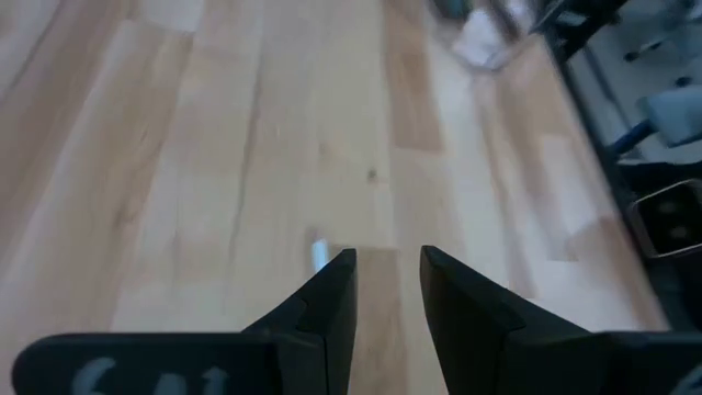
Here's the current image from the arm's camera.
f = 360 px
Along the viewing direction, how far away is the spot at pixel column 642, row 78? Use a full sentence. The distance between the lens and the spot at pixel column 642, row 78 is 214.6 cm.
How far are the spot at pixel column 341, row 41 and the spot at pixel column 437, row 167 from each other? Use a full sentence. The spot at pixel column 437, row 167 lies at a distance from the spot at pixel column 341, row 41 of about 12.4 cm.
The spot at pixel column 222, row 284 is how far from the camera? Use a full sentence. The distance between the camera and the spot at pixel column 222, row 284 comes out to 16.6 cm.
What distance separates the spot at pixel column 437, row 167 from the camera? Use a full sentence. From the look of it, the spot at pixel column 437, row 167 is 23.9 cm from the camera.
